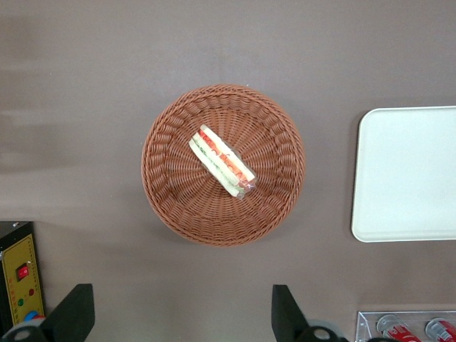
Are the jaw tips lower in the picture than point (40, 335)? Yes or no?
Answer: No
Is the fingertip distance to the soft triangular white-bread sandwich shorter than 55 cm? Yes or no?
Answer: Yes
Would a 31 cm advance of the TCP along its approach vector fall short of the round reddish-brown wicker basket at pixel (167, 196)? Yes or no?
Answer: Yes
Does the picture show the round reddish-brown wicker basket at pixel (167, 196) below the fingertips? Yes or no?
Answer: No
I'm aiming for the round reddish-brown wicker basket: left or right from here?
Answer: left
